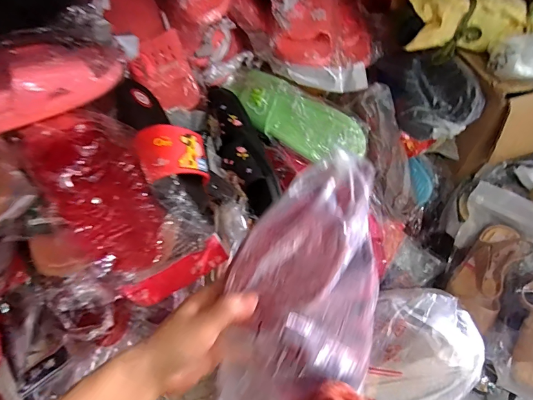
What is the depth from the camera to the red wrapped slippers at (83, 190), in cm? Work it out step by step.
Opposite edges: (64, 113), (126, 271)
Actual size across the view ≈ 19.8 cm
Apparent size = √((126 − 64)² + (271 − 113)²) = 170 px
Focal length ≈ 380 px
Distance = focal length × actual size / apparent size = 380 × 19.8 / 170 = 44.3 cm
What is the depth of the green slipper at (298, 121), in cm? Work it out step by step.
Opposite edges: (233, 83), (364, 155)
Actual size across the view ≈ 27.9 cm
Apparent size = √((364 − 233)² + (155 − 83)²) = 149 px
Distance = focal length × actual size / apparent size = 380 × 27.9 / 149 = 71.2 cm
